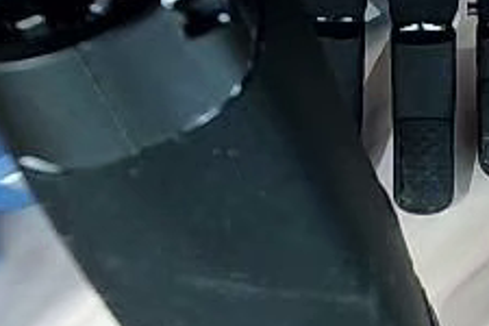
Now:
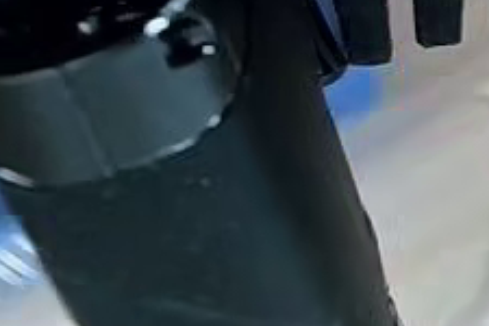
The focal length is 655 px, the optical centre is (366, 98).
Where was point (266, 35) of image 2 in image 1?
on the gripper
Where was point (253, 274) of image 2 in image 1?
on the gripper
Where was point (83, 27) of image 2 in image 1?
on the gripper
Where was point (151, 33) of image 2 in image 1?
moved
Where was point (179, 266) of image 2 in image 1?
on the gripper
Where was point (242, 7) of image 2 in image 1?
on the gripper
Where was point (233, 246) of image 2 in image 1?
on the gripper
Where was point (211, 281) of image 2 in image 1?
on the gripper
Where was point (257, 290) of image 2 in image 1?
on the gripper
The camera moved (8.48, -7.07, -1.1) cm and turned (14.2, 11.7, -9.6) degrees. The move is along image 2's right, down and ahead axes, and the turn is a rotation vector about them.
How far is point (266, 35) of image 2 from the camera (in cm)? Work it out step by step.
Match in image 1: it moves with the camera, so can't triangulate
Depth ≈ 6.4 cm
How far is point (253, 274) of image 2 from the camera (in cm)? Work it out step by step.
Match in image 1: it moves with the camera, so can't triangulate
Depth ≈ 6.5 cm
